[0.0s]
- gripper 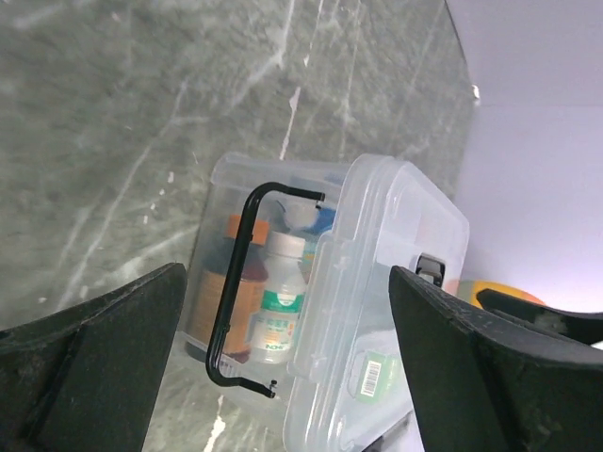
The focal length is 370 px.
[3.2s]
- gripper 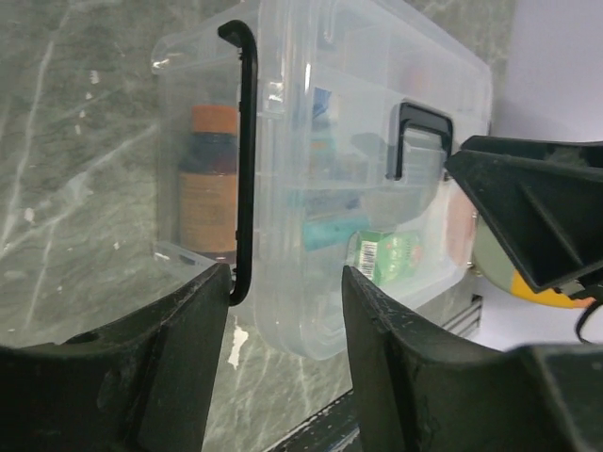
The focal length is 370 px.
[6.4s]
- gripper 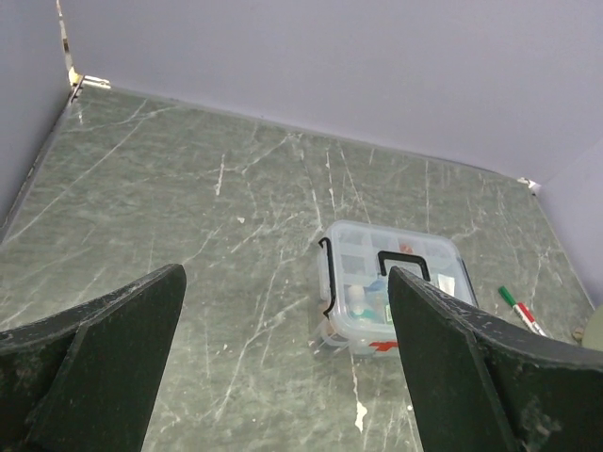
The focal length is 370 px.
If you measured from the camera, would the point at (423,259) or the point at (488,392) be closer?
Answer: the point at (488,392)
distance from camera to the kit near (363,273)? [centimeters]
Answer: 49.5 centimetres
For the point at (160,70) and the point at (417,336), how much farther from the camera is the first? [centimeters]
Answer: 62.2 centimetres
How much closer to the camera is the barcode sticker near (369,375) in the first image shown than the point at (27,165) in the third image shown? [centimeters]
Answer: 35.5 centimetres
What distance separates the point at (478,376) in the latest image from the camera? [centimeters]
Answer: 7.3 centimetres
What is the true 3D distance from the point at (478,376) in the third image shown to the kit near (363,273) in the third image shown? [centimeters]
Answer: 42.6 centimetres
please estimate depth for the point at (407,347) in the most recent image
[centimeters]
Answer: 11.6 centimetres
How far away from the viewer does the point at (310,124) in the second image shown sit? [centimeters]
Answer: 14.5 centimetres
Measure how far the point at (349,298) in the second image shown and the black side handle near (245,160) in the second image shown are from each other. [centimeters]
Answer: 6.4 centimetres
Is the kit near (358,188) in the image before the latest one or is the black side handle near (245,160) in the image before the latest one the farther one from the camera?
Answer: the kit
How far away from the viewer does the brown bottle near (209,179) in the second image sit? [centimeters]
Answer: 22.9 centimetres
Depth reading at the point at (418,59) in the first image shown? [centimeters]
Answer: 51.5 centimetres
